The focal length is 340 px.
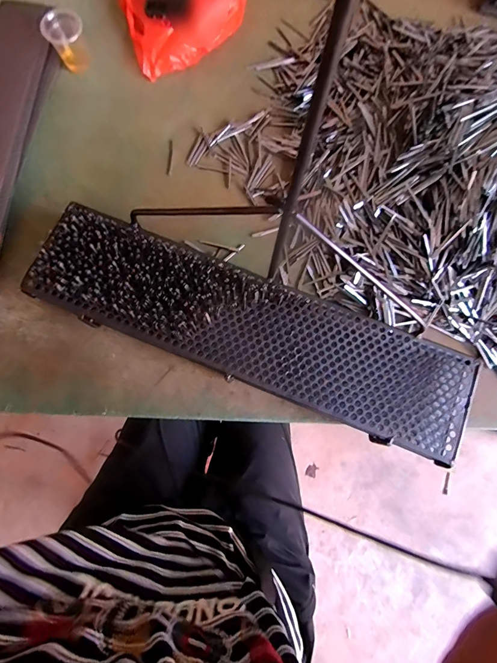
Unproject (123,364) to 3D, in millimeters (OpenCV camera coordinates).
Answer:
(-185, 48, 495)

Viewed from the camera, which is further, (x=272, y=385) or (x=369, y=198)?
(x=369, y=198)

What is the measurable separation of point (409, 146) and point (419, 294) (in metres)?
0.216

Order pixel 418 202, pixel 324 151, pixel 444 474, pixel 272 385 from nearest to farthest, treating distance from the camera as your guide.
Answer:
pixel 272 385, pixel 418 202, pixel 324 151, pixel 444 474

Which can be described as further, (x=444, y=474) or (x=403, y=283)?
(x=444, y=474)

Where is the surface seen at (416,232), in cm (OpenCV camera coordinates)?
(24.5, -14.5, 49.0)

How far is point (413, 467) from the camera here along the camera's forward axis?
101.4 cm

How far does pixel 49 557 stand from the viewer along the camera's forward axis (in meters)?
0.298

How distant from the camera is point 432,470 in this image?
39.59 inches

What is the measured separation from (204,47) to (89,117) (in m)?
0.235

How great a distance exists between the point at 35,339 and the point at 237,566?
0.420m

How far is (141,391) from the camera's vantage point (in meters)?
0.486

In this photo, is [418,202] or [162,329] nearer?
[162,329]

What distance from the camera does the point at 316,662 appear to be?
0.951 m

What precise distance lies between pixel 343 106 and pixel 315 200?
0.560 feet

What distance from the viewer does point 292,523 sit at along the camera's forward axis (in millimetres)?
492

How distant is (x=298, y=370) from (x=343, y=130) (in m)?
0.398

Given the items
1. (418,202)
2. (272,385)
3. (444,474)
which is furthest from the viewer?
(444,474)

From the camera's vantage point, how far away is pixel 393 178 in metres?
0.493

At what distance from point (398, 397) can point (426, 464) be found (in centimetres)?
74.1

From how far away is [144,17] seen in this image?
586mm

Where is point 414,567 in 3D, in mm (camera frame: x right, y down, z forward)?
(482, 686, 976)

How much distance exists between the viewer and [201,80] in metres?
0.599
